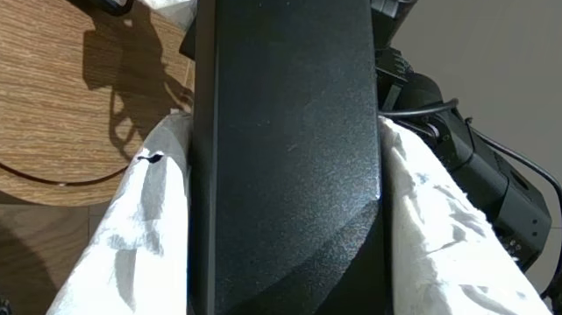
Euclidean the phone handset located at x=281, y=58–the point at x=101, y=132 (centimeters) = 42.2
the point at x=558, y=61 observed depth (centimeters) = 94.2
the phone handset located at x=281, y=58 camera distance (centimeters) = 11.2
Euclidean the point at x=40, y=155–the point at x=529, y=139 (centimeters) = 78.5
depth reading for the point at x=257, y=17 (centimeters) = 11.4
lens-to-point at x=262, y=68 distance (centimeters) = 11.0
